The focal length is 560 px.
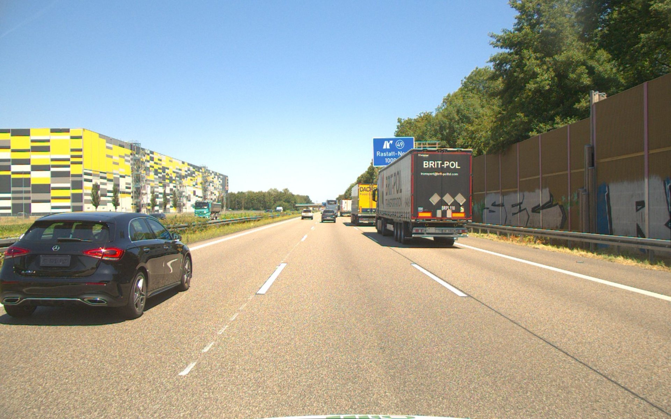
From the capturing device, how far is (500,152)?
40580mm

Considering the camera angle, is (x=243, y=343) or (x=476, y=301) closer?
(x=243, y=343)

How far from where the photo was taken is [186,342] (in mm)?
6511

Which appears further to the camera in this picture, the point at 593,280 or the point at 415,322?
the point at 593,280

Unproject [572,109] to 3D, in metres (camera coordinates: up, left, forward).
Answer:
(6.29, -15.85, 38.56)

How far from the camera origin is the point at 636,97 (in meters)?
21.1

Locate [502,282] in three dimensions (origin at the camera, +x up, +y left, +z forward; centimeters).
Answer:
(-159, -350, 1222)

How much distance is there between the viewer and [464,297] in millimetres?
10254

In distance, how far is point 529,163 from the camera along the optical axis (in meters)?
36.5

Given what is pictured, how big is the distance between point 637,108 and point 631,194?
311 centimetres

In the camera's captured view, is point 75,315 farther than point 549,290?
No

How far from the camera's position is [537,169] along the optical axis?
3504 cm

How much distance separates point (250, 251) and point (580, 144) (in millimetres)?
18399

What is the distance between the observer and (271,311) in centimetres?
865

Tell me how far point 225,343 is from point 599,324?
5136mm

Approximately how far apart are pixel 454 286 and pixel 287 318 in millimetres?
4668

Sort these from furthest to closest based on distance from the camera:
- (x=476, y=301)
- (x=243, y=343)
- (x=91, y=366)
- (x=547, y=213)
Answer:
1. (x=547, y=213)
2. (x=476, y=301)
3. (x=243, y=343)
4. (x=91, y=366)

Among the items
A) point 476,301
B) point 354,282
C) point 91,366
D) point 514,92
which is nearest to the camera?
point 91,366

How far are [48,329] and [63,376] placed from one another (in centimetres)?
45

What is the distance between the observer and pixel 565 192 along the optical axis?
3106cm

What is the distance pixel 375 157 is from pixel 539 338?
51080 millimetres

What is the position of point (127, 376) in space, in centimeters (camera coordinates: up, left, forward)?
(-149, 196, 518)

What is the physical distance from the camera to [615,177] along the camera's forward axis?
74.9ft
